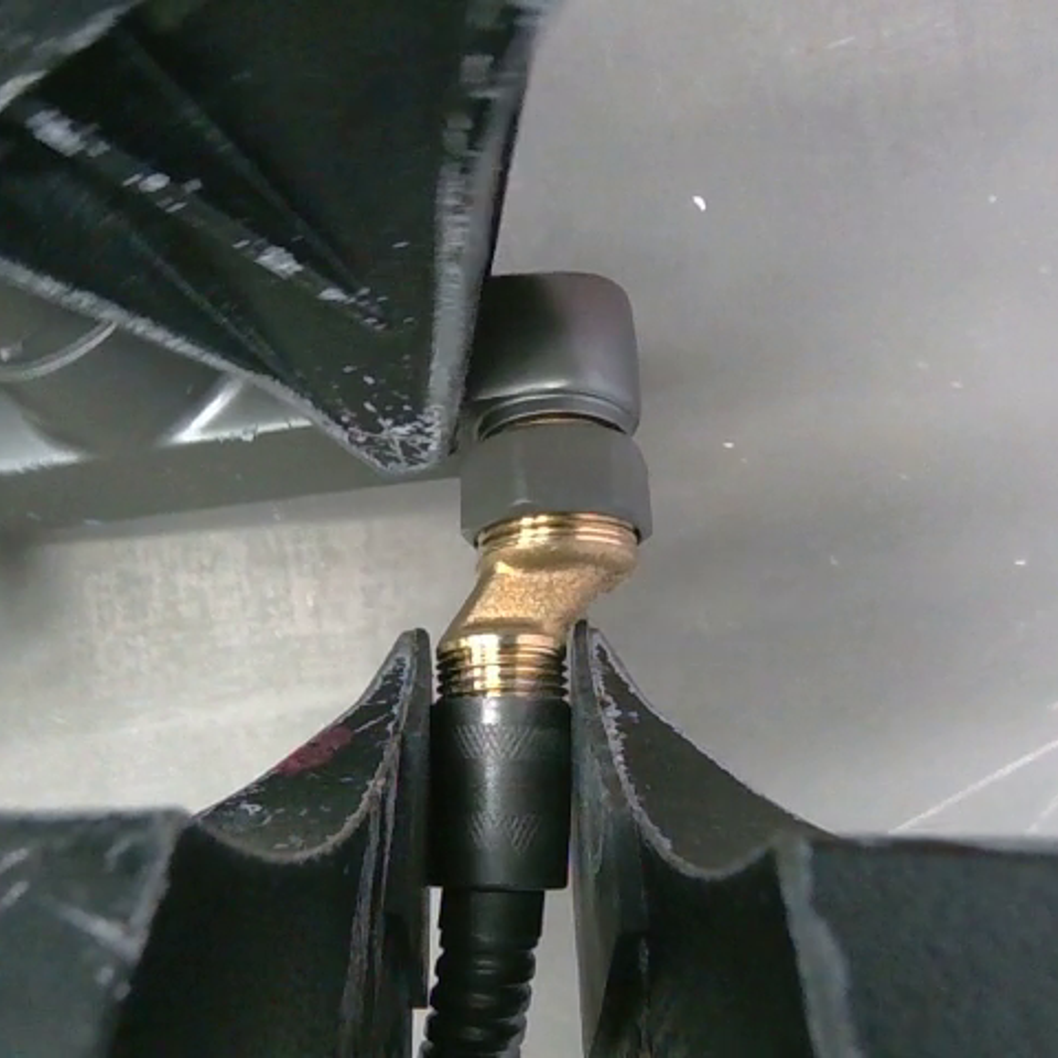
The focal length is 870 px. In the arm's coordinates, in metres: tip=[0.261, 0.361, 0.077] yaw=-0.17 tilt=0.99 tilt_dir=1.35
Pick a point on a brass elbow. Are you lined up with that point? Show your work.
Brass elbow: at (543, 563)
Where the gripper would land if lowered straight down: (497, 649)
Offset right in the picture ≈ 0.003 m
Offset up in the picture ≈ 0.014 m
Picture right, in the arm's axes = (cos(yaw), sin(yaw)) = (cos(-0.17), sin(-0.17)) = (0.986, -0.169)
Picture up, in the arm's axes = (-sin(yaw), cos(yaw)) = (0.169, 0.986)
Move = offset right * picture right + offset up * picture up = 0.003 * (0.986, -0.169) + 0.014 * (0.169, 0.986) = (0.005, 0.013) m
New position = tip + move = (0.261, 0.361) + (0.005, 0.013) = (0.266, 0.374) m
Length of the move = sqrt(0.005^2 + 0.013^2) = 0.014 m
Lined up (within 0.02 m)? 0.014 < 0.02, so yes
